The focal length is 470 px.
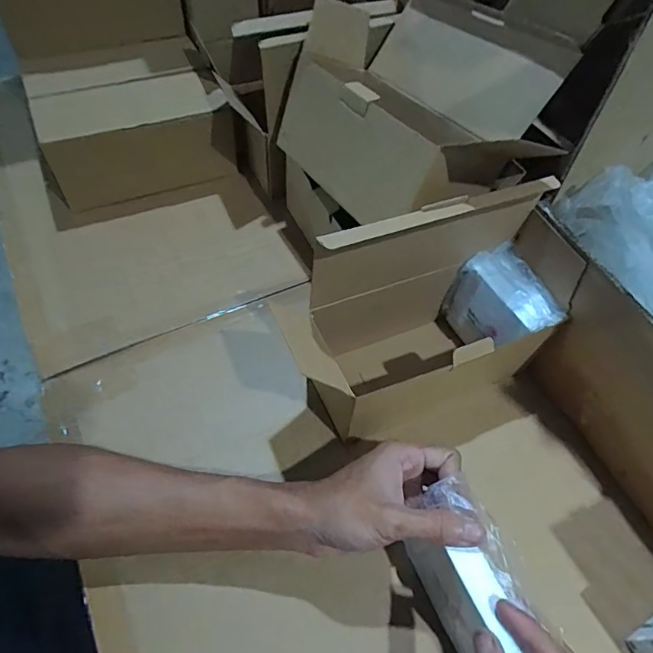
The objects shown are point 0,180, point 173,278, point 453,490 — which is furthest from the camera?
point 0,180

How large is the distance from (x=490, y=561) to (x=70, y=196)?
1.883 feet

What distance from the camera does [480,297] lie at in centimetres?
45.8

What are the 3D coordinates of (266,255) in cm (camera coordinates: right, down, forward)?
(-7.2, -8.5, 56.5)

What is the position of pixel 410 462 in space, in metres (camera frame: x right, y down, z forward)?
(0.062, 0.100, 0.346)

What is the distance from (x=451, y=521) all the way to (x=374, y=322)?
0.686 feet

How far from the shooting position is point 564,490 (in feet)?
1.415

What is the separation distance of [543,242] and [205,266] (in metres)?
0.355

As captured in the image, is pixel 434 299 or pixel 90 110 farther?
pixel 90 110

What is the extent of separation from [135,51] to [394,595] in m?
0.664

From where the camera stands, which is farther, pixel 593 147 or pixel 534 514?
pixel 534 514

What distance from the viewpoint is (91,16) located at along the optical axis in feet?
2.246

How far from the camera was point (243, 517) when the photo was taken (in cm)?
33.4

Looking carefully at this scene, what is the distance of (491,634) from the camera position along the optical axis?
28.3 cm

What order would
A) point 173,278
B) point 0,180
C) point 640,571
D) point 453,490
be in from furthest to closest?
point 0,180 > point 173,278 > point 640,571 > point 453,490

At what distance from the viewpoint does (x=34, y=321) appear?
48.6 centimetres

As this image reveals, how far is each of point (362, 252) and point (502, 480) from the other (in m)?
0.248

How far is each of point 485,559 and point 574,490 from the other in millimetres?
174

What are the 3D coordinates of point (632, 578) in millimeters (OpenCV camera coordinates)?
(256, 211, 395)

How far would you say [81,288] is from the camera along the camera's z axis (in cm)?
50.7

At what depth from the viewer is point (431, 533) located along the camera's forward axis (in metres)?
0.309

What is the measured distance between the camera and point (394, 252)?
0.386 meters
